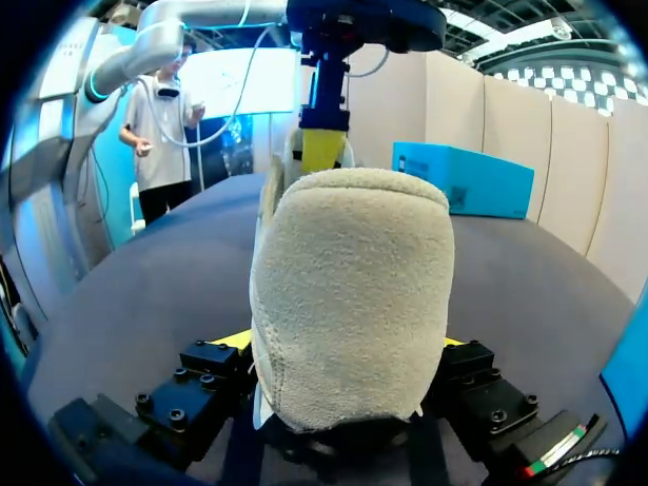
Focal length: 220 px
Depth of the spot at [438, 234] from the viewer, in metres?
0.060 m
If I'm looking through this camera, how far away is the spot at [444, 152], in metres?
0.368 m
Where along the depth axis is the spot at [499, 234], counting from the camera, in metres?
0.317 m
